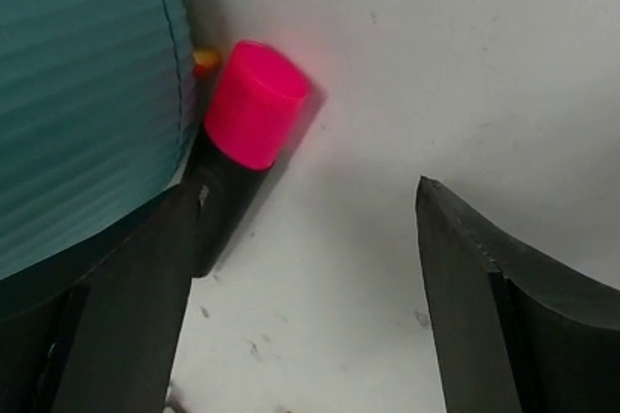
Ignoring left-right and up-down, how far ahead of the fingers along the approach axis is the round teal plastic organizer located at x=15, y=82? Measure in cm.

0.6 centimetres

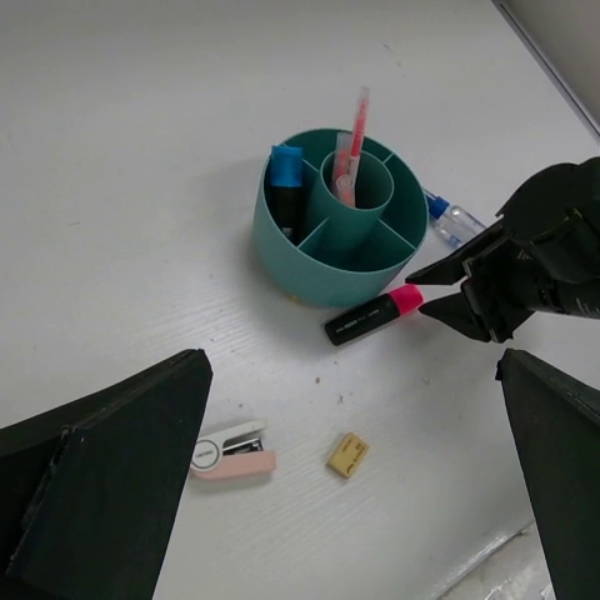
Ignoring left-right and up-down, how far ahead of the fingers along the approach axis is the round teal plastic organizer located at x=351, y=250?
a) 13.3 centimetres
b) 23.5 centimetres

b

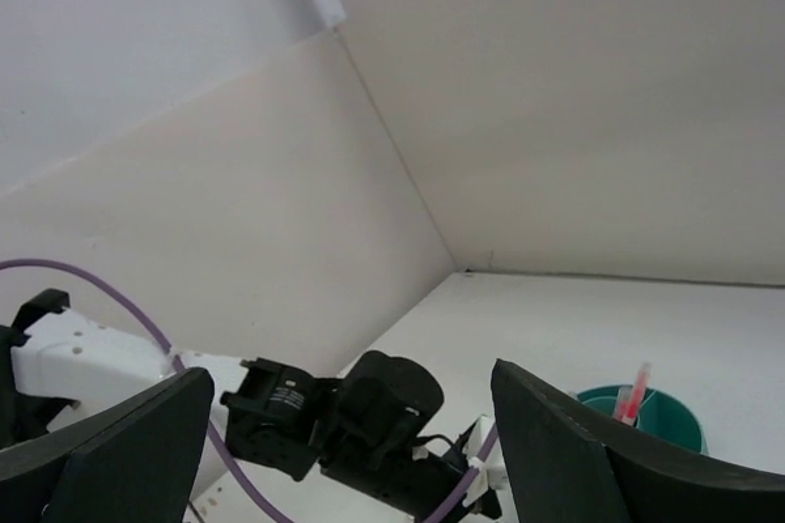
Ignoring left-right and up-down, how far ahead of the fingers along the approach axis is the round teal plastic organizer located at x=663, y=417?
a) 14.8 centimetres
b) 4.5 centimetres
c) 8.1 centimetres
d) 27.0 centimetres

a

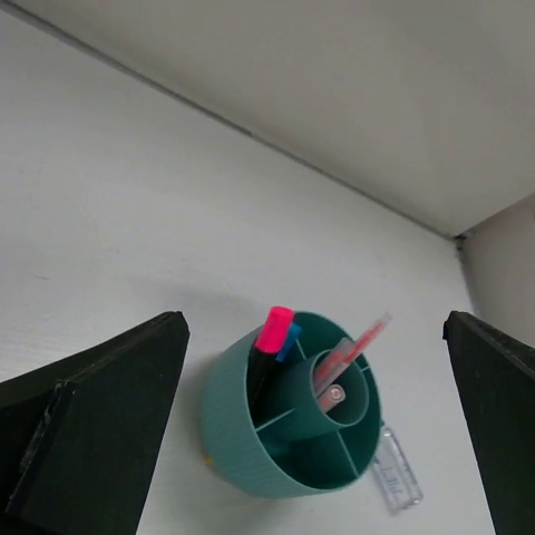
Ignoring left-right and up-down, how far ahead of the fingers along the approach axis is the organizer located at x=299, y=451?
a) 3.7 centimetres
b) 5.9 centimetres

a

